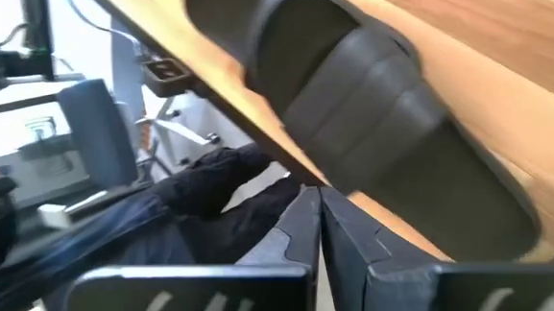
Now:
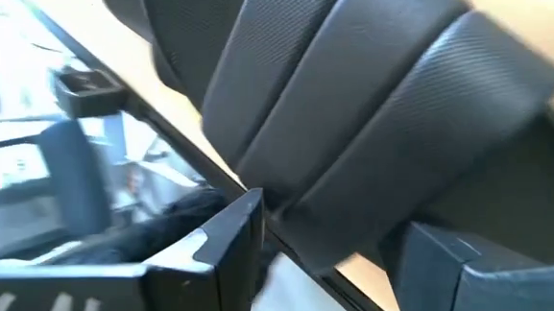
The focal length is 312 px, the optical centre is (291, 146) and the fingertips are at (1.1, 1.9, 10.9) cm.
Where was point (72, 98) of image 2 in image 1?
[160, 83]
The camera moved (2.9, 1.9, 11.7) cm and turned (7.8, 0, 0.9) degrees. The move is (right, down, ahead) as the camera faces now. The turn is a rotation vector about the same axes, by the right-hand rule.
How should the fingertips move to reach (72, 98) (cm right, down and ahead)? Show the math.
In image 1: (160, 83)
Lens distortion: small
Without the rotation = (160, 83) rotated by (-7.8, 0, -0.9) degrees = (162, 128)
Parallax in x = 162 - 72 = 90 px
Pixels from centre = 162 - 291 = -129 px
Depth = (focal length · move right - pixels from centre · move ahead) / parallax = (312 · 2.9 - (-129) · 11.7) / 90 = (904.8 - (-1509.3)) / 90 = 2414.1 / 90 = 26.8 cm
Right of the camera ≈ -19.0 cm
Down from the camera ≈ -4.2 cm
From the fingertips = (right, down, depth) - fingertips = (-19.0, -4.2, 26.8) - (1.1, 1.9, 10.9) = (-20.1, -6.1, 15.9) cm
Between the fingers? no
